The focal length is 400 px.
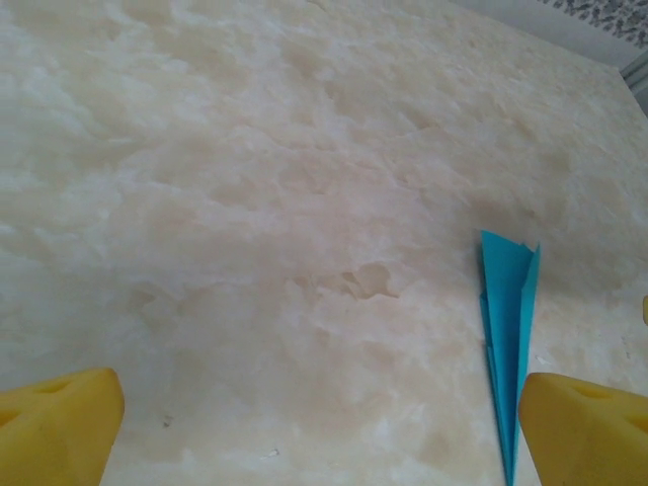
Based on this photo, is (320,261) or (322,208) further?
(322,208)

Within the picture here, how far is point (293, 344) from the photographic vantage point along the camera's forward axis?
24.2cm

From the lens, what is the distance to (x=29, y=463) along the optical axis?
0.219ft

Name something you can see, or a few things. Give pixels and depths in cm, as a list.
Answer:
- plane [508, 335]: 30.4 cm

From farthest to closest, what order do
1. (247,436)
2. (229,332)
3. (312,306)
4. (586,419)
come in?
(312,306) > (229,332) > (247,436) > (586,419)

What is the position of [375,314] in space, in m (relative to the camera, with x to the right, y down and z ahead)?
(0.040, 0.047, 0.275)

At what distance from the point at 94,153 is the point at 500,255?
315 millimetres

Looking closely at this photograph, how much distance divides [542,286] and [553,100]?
31.9 cm

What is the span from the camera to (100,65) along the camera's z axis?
10.89 inches

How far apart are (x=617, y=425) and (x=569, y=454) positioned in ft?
0.049

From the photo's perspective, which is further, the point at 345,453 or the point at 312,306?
the point at 312,306

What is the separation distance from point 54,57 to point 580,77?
2.293ft

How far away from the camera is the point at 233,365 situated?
22.3 centimetres

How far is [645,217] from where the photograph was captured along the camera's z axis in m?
0.494

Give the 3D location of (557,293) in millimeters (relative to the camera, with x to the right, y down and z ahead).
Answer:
(219, 43, 361)

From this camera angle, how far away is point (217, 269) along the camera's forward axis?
24.4 centimetres

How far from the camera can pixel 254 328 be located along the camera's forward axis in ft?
0.778

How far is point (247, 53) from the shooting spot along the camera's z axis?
0.340m
